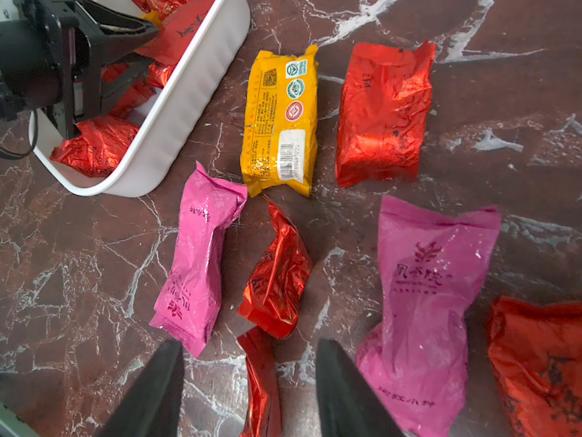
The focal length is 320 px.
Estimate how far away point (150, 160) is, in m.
0.282
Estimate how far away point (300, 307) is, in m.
0.234
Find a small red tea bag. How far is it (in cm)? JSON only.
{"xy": [275, 287], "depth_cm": 22.2}
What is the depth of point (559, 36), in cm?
20.9
